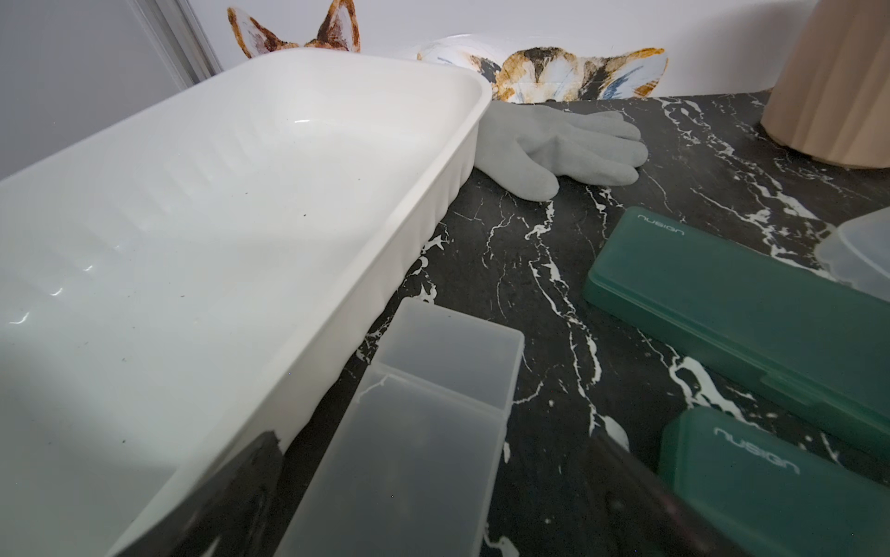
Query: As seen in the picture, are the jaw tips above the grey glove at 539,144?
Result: no
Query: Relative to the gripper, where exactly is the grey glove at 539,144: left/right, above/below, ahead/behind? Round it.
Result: right by 9 centimeters; up by 6 centimeters; forward by 23 centimeters
